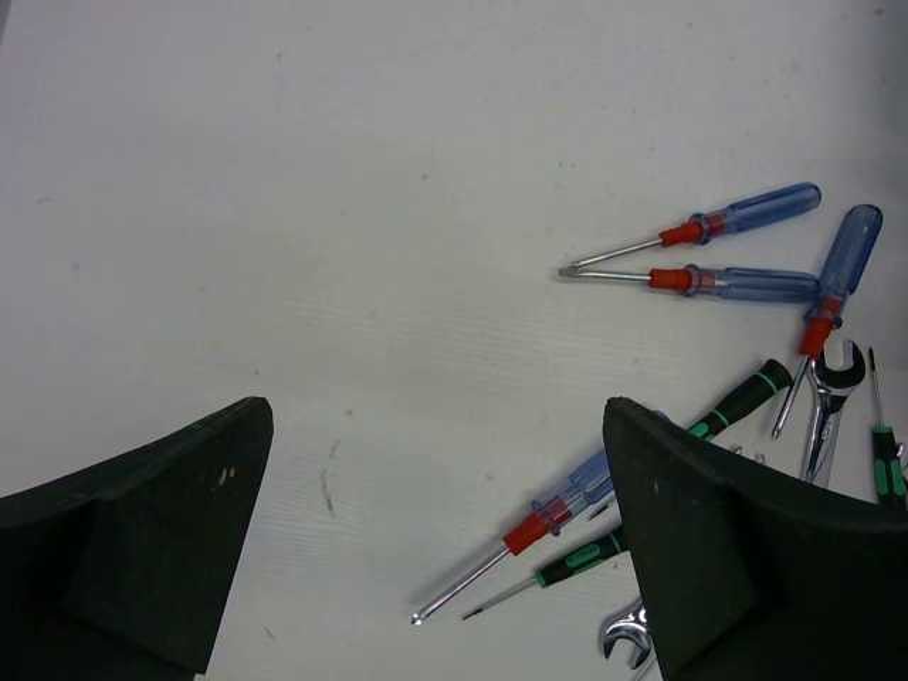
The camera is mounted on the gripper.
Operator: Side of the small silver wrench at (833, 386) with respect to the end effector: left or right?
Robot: Right.
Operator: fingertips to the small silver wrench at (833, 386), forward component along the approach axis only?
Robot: 113 millimeters or so.
